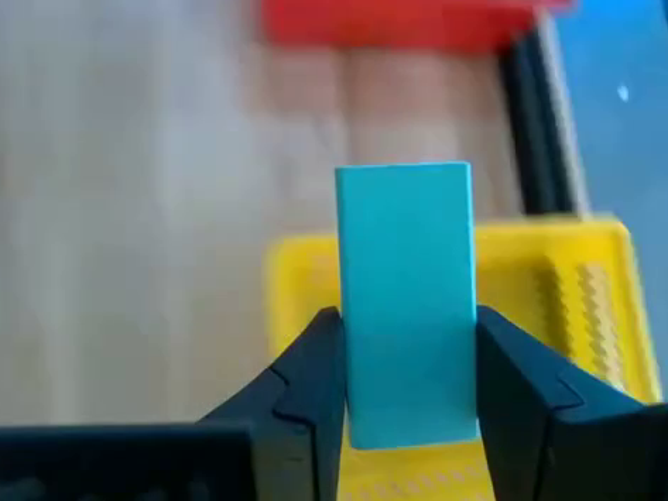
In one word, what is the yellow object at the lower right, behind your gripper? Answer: Basket
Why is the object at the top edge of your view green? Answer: The object at the top edge is actually red, not green.
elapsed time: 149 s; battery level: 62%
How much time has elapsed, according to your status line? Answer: The elapsed time is 149 seconds.
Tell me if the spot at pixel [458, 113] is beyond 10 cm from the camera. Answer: Yes
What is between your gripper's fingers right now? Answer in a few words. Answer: A teal rectangular block
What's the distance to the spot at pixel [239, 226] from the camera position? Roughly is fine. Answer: That's 22 cm.
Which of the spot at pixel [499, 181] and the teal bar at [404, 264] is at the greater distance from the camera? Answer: The spot at pixel [499, 181] is more distant.
